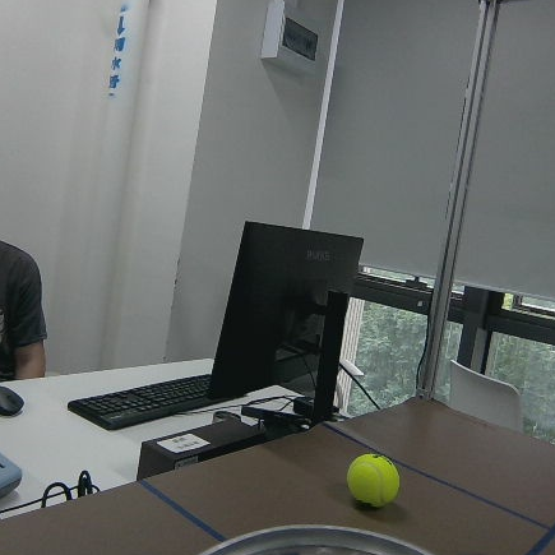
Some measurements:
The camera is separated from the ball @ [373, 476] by 776 millimetres.
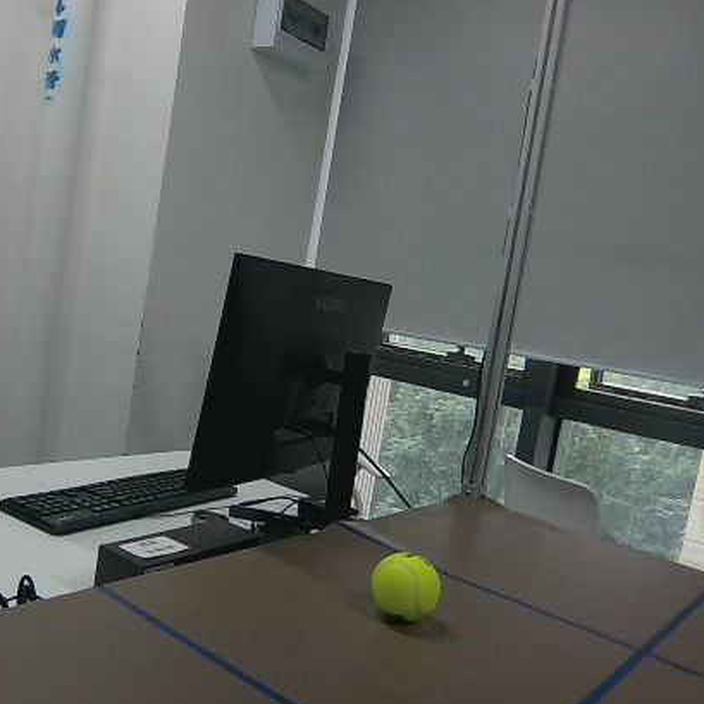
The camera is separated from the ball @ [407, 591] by 802 millimetres.
